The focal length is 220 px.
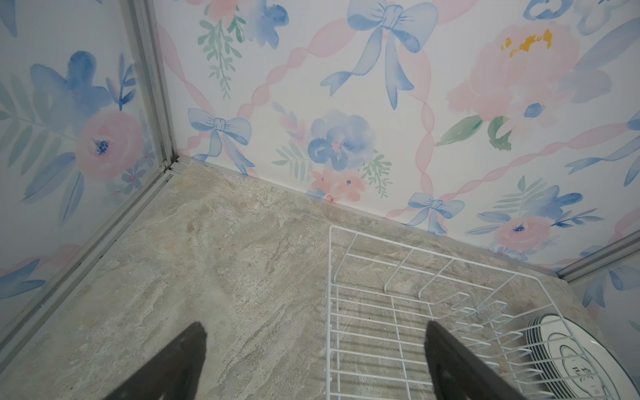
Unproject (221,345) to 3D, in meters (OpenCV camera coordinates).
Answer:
(-0.136, 0.191, 0.328)

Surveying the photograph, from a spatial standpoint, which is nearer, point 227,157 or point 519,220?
point 227,157

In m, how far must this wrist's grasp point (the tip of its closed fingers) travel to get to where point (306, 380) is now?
0.30

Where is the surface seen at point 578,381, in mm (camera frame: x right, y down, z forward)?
(504, 313, 427)

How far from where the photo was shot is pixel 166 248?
0.39m

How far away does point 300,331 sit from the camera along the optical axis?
0.37 metres

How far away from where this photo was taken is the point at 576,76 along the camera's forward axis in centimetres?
38.7

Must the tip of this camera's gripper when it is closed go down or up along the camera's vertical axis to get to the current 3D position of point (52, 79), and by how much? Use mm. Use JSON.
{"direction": "up", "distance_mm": 205}

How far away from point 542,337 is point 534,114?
0.42 m

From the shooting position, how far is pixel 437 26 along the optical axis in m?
0.36

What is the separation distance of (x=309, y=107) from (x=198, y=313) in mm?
402

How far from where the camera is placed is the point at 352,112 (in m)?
0.46

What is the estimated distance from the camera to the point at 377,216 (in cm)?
62.5

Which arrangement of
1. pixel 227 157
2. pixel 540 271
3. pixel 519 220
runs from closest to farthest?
pixel 227 157 < pixel 519 220 < pixel 540 271

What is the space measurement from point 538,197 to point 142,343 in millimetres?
842

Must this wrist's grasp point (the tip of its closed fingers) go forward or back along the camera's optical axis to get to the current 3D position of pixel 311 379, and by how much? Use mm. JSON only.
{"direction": "forward", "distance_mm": 237}

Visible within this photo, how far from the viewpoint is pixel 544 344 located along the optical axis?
0.43m

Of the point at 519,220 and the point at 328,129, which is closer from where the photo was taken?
the point at 328,129

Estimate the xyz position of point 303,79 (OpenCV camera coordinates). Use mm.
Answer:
(-22, -227, 433)

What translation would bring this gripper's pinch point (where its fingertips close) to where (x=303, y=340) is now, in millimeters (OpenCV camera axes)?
(-18, 152, 267)

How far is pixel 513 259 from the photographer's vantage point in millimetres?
687

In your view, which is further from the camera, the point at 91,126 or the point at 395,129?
the point at 395,129

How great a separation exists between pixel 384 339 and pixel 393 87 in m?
0.43

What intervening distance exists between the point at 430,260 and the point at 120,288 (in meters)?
0.62

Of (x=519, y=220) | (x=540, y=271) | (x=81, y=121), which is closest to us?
(x=81, y=121)

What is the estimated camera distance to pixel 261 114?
0.48 meters

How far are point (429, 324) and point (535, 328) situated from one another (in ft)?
1.90
